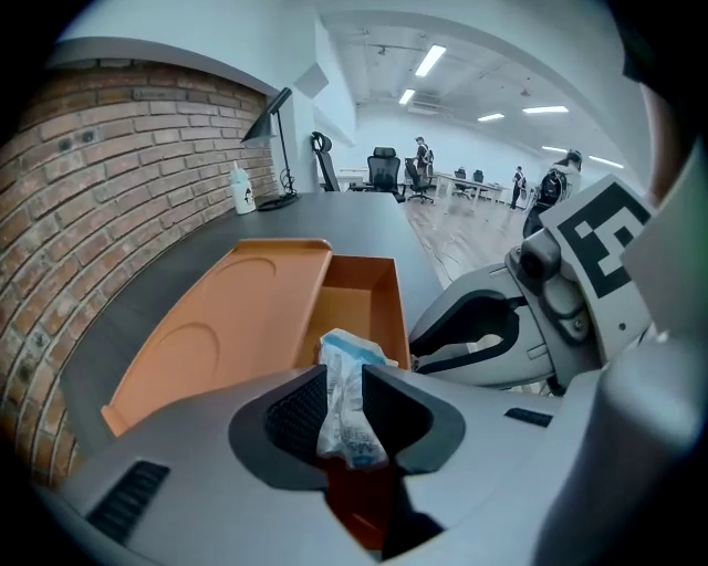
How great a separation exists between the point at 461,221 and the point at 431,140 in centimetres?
299.7

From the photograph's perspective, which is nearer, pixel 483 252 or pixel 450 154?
pixel 483 252

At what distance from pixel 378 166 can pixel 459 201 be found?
3252mm

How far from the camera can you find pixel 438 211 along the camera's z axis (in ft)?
10.533

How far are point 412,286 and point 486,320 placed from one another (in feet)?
0.473

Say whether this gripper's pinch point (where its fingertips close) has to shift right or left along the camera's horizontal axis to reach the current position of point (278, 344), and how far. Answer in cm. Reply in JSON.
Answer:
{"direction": "left", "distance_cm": 6.1}

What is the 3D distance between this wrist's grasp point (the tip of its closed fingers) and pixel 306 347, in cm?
8.7

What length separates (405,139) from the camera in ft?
11.753

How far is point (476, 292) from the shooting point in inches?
4.45

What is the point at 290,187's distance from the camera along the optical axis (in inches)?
27.92

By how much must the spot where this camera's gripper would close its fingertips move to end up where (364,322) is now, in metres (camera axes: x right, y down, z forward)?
(0.006, -0.005, 0.091)

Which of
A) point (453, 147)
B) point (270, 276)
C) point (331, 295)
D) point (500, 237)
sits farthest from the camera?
point (453, 147)

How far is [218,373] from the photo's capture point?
8.3 centimetres

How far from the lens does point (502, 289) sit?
0.323 ft

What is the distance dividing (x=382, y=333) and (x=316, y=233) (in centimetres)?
32.1

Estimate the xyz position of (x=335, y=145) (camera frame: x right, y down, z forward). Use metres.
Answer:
(-0.349, -2.800, 2.793)

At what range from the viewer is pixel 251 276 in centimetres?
15.9

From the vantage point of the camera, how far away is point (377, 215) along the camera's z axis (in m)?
0.543

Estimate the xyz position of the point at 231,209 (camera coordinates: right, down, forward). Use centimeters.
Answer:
(-62.7, -38.2, 70.8)

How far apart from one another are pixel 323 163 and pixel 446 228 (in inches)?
90.01

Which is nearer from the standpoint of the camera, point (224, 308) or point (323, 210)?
point (224, 308)

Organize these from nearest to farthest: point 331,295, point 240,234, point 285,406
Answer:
1. point 285,406
2. point 331,295
3. point 240,234

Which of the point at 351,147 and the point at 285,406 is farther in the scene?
the point at 351,147

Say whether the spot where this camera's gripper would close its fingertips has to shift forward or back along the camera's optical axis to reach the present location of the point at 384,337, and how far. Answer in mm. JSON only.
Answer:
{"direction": "forward", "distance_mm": 72}

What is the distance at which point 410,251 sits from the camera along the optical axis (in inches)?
13.69

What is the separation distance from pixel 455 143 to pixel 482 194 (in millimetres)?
1817

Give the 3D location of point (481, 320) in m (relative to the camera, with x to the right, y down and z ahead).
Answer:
(0.111, 0.032, 0.121)
